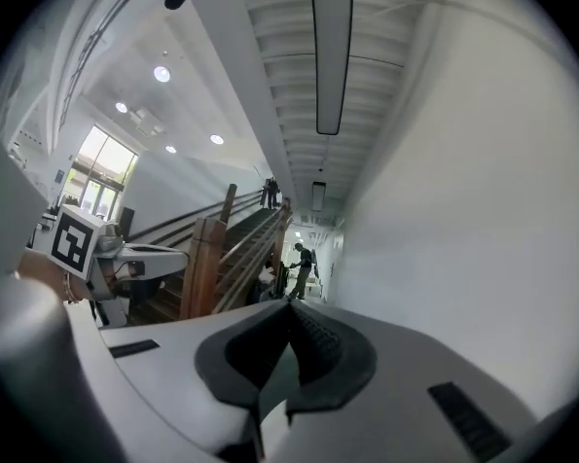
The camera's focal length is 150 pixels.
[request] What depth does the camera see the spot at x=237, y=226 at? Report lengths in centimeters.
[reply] 385.0 cm
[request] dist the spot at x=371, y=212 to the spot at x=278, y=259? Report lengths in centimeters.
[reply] 190.5 cm
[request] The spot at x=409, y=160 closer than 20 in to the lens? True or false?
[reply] False
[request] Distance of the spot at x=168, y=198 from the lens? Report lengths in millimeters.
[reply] 1845 mm
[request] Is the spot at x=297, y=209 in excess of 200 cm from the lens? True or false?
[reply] True
